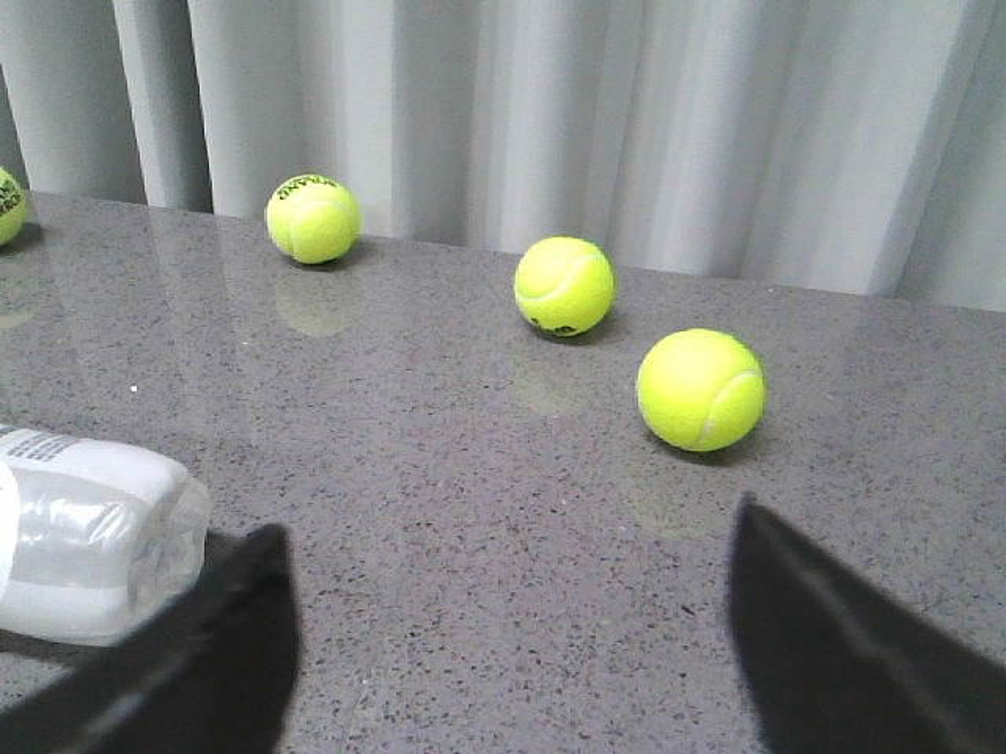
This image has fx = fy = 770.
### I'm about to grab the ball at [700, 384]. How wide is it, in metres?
about 0.065 metres

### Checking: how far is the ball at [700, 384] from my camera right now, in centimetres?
about 39.7 centimetres

